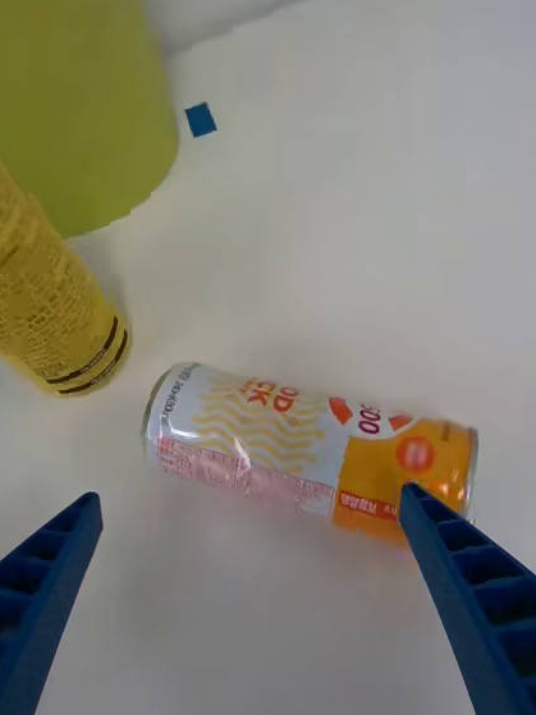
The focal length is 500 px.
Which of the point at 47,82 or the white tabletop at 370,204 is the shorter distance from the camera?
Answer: The point at 47,82.
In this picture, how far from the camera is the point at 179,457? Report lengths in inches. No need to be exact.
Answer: 8 inches.
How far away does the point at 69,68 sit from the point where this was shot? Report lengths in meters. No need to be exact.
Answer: 0.26 meters.
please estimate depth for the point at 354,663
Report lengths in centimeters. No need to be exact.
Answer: 20 centimeters.
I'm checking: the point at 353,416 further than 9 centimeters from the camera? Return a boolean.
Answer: True
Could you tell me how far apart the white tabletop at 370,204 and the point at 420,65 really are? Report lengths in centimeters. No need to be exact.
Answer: 14 centimeters.
